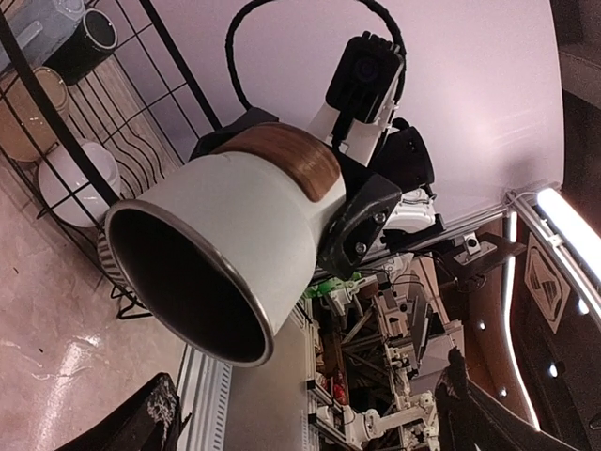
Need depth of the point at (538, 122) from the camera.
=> 673 mm.
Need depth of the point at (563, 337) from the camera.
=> 3024 mm.
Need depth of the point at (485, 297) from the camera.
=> 4361 mm.
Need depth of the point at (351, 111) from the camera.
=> 194 mm.
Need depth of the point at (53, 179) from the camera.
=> 285 mm.
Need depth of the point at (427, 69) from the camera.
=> 615 mm.
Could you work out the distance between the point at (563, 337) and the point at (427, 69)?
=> 4179 mm.
